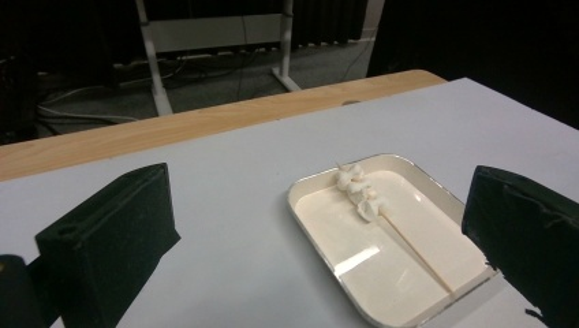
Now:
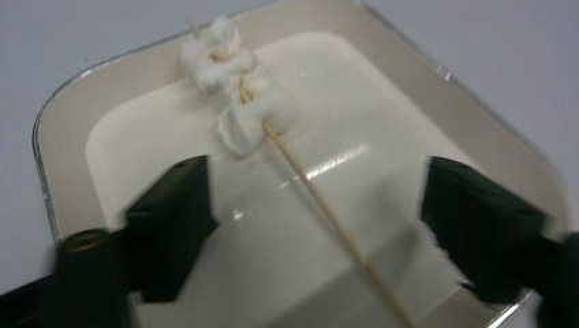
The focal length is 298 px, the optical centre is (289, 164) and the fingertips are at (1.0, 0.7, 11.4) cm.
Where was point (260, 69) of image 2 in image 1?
[372, 186]
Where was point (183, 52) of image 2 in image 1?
[342, 176]
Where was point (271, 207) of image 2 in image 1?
[384, 243]
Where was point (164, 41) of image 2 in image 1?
[325, 170]
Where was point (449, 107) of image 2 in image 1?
[455, 209]
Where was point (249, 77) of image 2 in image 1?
[369, 189]
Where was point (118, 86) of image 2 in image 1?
[307, 187]
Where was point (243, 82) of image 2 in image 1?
[367, 191]
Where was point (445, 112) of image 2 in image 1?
[454, 212]
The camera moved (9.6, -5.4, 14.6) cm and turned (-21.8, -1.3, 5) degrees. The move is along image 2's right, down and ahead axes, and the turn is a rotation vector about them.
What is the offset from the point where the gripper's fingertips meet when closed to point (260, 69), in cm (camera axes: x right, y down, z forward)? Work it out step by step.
In image 1: (372, 186)
Lens distortion: small
With the camera's turn undone = (372, 186) rotated by (21.8, 1.3, -5) degrees = (380, 61)
Parallax in x = 380 - 260 = 120 px
Pixels from centre = 380 - 289 = 91 px
Depth = (focal length * move right - pixels from centre * move ahead) / parallax = (298 * 9.6 - 91 * 14.6) / 120 = (2860.8 - 1328.6) / 120 = 1532.2 / 120 = 12.8 cm
Right of the camera = (x - centre x) * depth / focal length = (260 - 289) * 12.8 / 298 = -1.2 cm
Down from the camera = (y - centre y) * depth / focal length = (69 - 164) * 12.8 / 298 = -4.1 cm
Offset = (right, down, depth) - fingertips = (-1.2, -4.1, 12.8) - (1.0, 0.7, 11.4) = (-2.2, -4.8, 1.4) cm
If I closed now, would that point be between the fingertips? no
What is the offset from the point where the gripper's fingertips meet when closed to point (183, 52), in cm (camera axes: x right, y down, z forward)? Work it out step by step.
In image 1: (342, 176)
Lens distortion: small
With the camera's turn undone = (342, 176) rotated by (21.8, 1.3, -5) degrees = (348, 53)
Parallax in x = 348 - 183 = 165 px
Pixels from centre = 348 - 289 = 59 px
Depth = (focal length * move right - pixels from centre * move ahead) / parallax = (298 * 9.6 - 59 * 14.6) / 165 = (2860.8 - 861.4) / 165 = 1999.4 / 165 = 12.1 cm
Right of the camera = (x - centre x) * depth / focal length = (183 - 289) * 12.1 / 298 = -4.3 cm
Down from the camera = (y - centre y) * depth / focal length = (52 - 164) * 12.1 / 298 = -4.5 cm
Offset = (right, down, depth) - fingertips = (-4.3, -4.5, 12.1) - (1.0, 0.7, 11.4) = (-5.3, -5.2, 0.7) cm
If I closed now, would that point be between the fingertips? no
